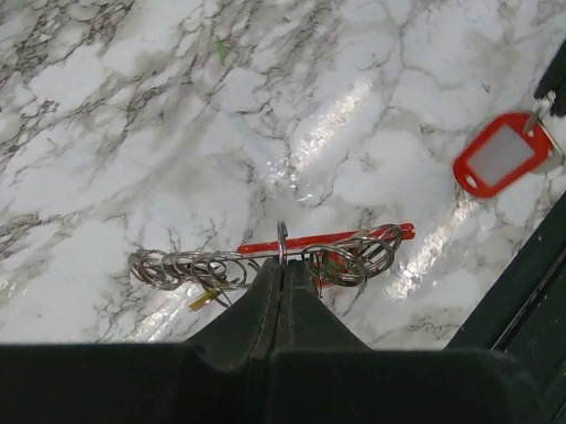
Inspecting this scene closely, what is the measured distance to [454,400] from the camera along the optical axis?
31mm

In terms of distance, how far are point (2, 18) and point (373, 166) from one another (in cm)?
31.8

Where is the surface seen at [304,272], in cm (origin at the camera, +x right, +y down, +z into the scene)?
(0.7, 1.8, 13.0)

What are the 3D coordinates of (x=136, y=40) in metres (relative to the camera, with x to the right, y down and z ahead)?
(-0.119, -0.140, 0.355)

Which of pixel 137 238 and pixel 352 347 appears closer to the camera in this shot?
pixel 352 347

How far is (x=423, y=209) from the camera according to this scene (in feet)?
1.13

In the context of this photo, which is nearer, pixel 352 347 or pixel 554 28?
pixel 352 347

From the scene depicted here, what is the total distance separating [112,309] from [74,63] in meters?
0.20

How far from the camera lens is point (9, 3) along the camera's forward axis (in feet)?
1.16

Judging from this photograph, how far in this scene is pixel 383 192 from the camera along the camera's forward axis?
1.132 feet

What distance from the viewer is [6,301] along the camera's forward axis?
0.32m

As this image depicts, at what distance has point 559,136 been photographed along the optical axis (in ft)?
1.19

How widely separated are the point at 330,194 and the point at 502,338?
0.18 meters

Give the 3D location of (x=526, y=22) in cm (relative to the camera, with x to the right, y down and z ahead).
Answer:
(22.3, -17.3, 38.0)

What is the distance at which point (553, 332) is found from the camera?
1.099ft

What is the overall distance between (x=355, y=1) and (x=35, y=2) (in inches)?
10.39

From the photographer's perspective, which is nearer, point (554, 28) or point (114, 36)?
point (114, 36)

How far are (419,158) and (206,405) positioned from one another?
336 mm

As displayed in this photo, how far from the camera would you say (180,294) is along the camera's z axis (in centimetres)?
32.3

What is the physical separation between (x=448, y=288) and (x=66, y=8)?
1.254 ft

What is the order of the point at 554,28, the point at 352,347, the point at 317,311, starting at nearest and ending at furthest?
the point at 352,347
the point at 317,311
the point at 554,28

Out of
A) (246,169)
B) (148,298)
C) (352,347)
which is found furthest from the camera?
(246,169)

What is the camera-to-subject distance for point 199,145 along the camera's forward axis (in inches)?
13.50
